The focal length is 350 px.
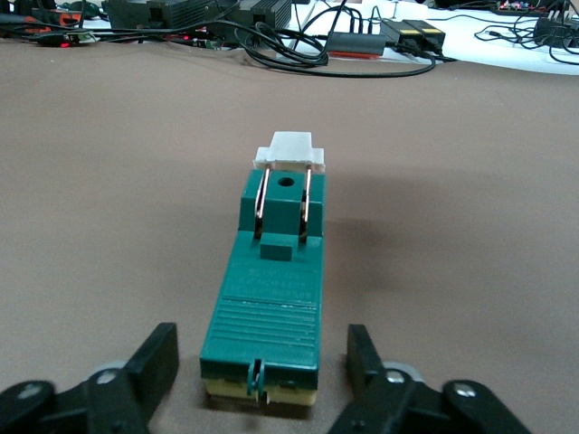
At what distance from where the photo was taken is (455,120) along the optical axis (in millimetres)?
368

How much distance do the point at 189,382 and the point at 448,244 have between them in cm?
16.5

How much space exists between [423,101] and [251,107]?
0.201m

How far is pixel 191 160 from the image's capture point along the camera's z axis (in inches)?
11.32

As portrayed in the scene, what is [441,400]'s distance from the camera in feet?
0.346

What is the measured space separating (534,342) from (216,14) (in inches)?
25.73

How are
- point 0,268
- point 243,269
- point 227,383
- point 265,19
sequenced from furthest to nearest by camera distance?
point 265,19
point 0,268
point 243,269
point 227,383

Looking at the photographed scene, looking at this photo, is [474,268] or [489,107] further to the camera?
[489,107]

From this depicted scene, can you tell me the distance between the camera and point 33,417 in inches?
3.65

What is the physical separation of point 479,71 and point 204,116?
1.346 ft

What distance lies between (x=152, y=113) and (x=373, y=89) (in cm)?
26.1

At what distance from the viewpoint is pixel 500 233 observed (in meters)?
0.226

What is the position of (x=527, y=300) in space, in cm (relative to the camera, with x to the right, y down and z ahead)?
(12.5, 4.2, 18.4)

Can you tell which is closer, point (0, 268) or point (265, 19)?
point (0, 268)

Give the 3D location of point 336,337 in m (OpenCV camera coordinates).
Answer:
(0.021, 0.055, 0.164)

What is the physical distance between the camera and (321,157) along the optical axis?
19.1cm

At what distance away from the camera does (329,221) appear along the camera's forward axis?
231 mm

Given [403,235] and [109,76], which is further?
[109,76]

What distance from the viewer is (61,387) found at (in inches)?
5.61

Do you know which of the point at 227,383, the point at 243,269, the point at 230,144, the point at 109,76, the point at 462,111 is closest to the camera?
the point at 227,383

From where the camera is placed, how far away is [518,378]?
0.151 meters

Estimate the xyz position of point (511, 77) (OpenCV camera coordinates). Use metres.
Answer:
(0.312, -0.204, 0.493)

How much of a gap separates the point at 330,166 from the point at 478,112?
215mm
